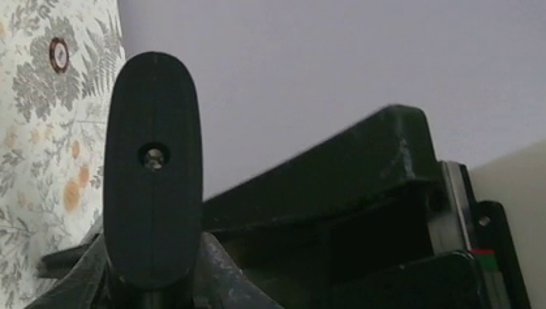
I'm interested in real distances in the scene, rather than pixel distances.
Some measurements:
the point at (16, 237) → the point at (269, 257) length: 423 millimetres
the point at (24, 220) camera range: 528 millimetres
the point at (24, 133) observed depth: 528 millimetres
further back: the point at (16, 237) or the point at (394, 181): the point at (16, 237)
depth of the point at (398, 307): 154 millimetres
lens-to-point at (352, 217) distance: 156 millimetres
dist the point at (24, 220) to the point at (352, 217): 463 millimetres
range to the point at (269, 257): 176 millimetres
